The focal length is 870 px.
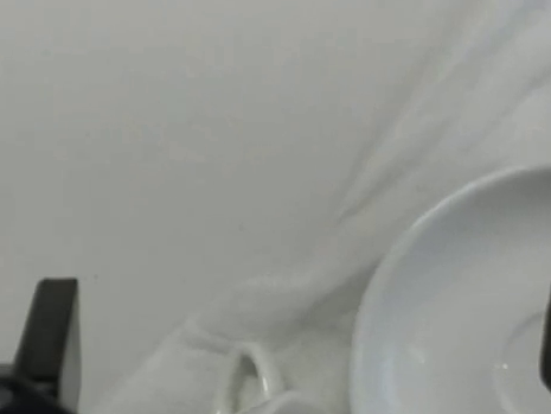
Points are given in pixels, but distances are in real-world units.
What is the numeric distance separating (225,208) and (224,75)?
4.0cm

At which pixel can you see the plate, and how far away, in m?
(434, 261), 0.251 m

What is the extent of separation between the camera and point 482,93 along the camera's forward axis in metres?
0.257

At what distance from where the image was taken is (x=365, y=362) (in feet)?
0.820

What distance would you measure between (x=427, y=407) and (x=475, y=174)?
0.219ft

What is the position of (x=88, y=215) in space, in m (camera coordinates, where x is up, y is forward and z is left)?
(-0.003, 0.266, 0.058)

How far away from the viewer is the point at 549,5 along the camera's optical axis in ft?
0.836

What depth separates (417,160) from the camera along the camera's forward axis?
259mm

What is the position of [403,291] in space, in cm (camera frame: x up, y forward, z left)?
(-2.3, 25.1, -3.5)

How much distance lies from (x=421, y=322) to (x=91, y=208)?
0.103m

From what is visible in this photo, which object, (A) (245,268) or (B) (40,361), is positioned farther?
(A) (245,268)

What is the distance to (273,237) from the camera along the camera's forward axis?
0.263 m

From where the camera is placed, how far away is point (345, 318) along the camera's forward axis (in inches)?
10.30

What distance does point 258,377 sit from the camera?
0.263 meters

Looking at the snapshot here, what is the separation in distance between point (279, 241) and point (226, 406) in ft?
0.171

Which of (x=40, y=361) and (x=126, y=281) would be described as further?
(x=126, y=281)

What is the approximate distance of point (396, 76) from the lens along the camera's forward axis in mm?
259
